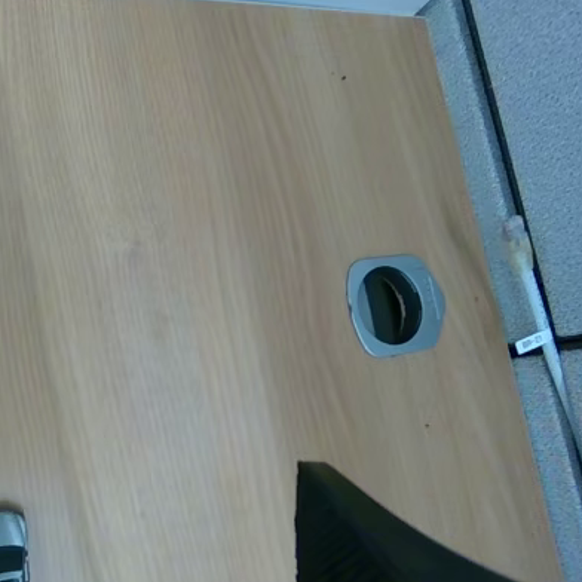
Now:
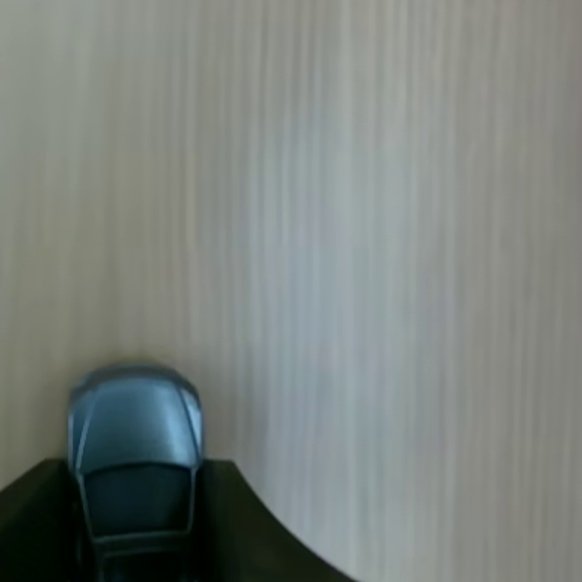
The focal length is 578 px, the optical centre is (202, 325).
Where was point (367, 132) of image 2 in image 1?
[68, 391]
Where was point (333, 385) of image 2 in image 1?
[75, 491]
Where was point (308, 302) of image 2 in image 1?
[57, 459]
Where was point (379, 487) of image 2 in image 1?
[105, 531]
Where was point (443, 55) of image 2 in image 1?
[92, 357]
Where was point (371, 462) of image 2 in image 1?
[99, 520]
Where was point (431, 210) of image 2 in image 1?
[101, 414]
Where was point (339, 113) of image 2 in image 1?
[55, 387]
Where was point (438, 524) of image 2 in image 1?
[138, 543]
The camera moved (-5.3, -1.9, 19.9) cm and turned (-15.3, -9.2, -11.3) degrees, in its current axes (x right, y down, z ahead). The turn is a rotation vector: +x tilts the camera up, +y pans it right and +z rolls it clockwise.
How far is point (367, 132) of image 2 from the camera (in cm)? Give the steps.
In image 1: (68, 391)
Lens distortion: small
Without the rotation = (68, 391) rotated by (15.3, 9.2, 11.3) degrees = (167, 218)
Disparity in x = 167 − 367 = -200 px
Pixels from centre = 167 − 202 = -35 px
Depth = (focal length × move right − pixels from centre × move ahead) ÷ disparity = (578 × (-5.3) − (-35) × 19.9) ÷ (-200) = (-3063.4 − (-696.5)) ÷ (-200) = -2366.9 ÷ (-200) = 11.8 cm
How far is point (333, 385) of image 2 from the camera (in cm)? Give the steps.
In image 1: (75, 491)
Lens distortion: small
Without the rotation = (75, 491) rotated by (15.3, 9.2, 11.3) degrees = (159, 314)
Disparity in x = 159 − 333 = -174 px
Pixels from centre = 159 − 202 = -43 px
Depth = (focal length × move right − pixels from centre × move ahead) ÷ disparity = (578 × (-5.3) − (-43) × 19.9) ÷ (-174) = (-3063.4 − (-855.7)) ÷ (-174) = -2207.7 ÷ (-174) = 12.7 cm
